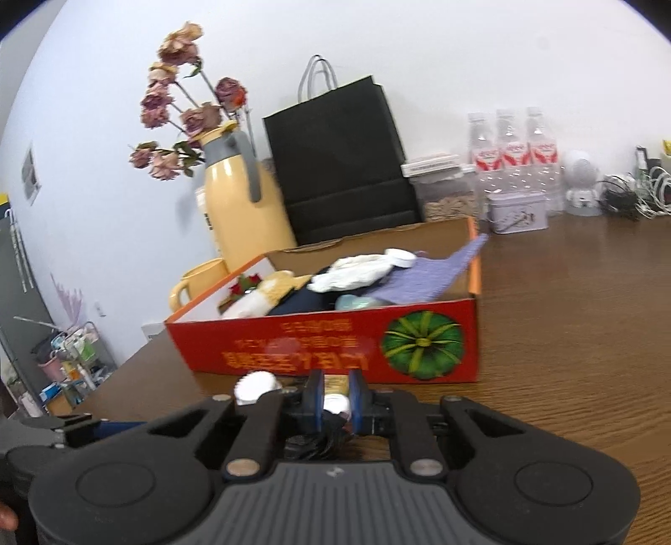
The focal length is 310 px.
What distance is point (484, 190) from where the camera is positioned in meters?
0.527

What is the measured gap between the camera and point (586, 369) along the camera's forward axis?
17.3 centimetres

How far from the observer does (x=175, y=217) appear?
880 millimetres

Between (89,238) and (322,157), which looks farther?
(89,238)

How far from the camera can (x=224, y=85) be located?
0.462 m

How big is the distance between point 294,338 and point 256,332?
0.124 feet

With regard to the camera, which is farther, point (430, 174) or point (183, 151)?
point (183, 151)

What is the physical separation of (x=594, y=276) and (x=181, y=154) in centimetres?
82.0

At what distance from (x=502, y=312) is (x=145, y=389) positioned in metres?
0.434

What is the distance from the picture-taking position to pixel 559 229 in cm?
43.4

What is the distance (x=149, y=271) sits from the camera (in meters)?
1.035

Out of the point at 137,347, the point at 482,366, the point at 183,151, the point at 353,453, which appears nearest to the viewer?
the point at 353,453

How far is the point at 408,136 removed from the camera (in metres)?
0.582

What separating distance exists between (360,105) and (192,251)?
2.277ft

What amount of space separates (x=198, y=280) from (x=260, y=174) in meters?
0.223

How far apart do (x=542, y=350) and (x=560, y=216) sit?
0.445 m

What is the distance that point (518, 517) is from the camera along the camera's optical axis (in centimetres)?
3.7

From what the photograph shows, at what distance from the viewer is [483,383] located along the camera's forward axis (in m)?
0.206

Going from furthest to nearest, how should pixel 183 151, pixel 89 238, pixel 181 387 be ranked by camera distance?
pixel 89 238, pixel 183 151, pixel 181 387

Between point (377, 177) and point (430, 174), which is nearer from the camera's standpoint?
point (430, 174)

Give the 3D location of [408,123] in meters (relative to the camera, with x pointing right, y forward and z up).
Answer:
(0.151, 0.568, 0.375)

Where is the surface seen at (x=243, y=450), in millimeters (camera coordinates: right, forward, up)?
(-21, 62, -33)

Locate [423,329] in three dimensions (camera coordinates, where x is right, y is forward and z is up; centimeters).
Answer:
(5.7, 20.2, -1.8)
